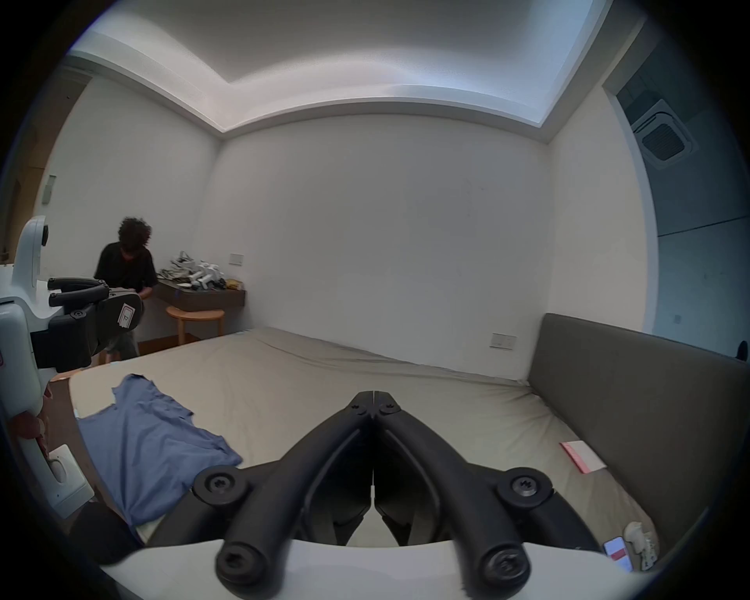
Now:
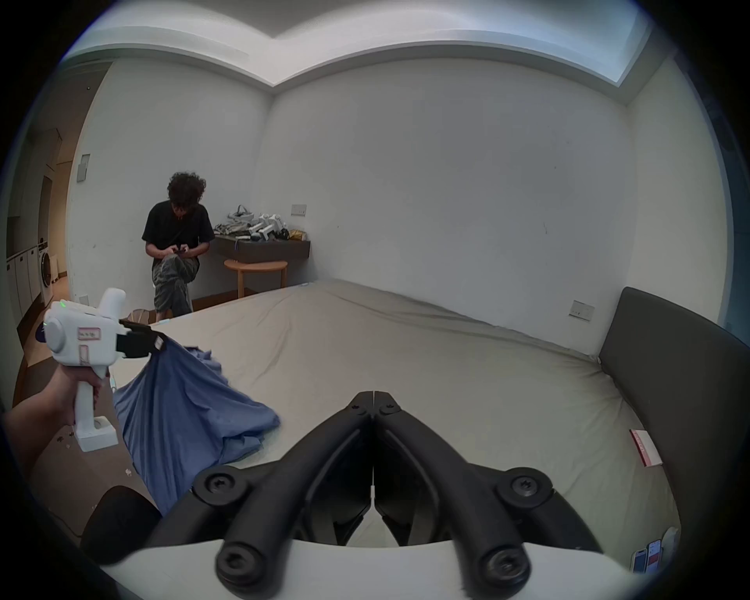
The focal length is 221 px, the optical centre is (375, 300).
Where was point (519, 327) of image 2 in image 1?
[442, 363]
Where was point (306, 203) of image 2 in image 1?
[243, 253]
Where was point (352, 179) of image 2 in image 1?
[284, 232]
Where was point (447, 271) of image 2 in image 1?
[369, 317]
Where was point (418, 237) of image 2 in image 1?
[342, 287]
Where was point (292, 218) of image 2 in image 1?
[230, 267]
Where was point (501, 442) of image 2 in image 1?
hidden
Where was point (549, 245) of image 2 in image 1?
[464, 286]
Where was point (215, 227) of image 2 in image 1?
[158, 272]
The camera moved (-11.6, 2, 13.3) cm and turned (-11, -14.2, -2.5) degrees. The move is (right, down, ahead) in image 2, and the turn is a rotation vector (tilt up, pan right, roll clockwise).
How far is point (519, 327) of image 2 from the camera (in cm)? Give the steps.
Match in image 1: (442, 363)
Lens distortion: too large to triangulate
Depth ≈ 117.0 cm
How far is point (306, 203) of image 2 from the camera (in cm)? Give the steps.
Match in image 1: (243, 253)
Lens distortion: too large to triangulate
Depth ≈ 166.3 cm
